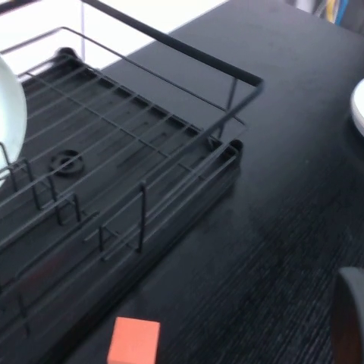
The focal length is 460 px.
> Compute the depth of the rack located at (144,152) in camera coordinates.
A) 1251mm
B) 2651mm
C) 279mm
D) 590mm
D
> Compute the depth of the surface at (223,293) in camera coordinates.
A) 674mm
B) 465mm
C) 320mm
B
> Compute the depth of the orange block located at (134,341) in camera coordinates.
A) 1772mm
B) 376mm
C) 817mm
B
